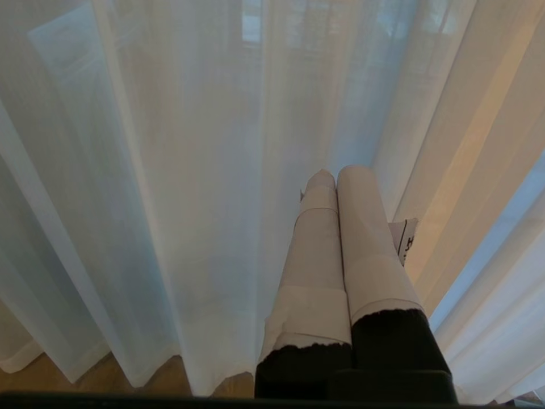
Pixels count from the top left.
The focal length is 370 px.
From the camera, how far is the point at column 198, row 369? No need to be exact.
97 cm
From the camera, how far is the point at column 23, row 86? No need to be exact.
56 cm
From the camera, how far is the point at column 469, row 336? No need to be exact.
81 cm
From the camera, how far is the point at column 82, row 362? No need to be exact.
106 cm
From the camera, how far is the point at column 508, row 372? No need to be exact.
84 cm
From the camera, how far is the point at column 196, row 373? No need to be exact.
97 cm
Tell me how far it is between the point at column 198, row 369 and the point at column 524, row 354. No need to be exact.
79 cm
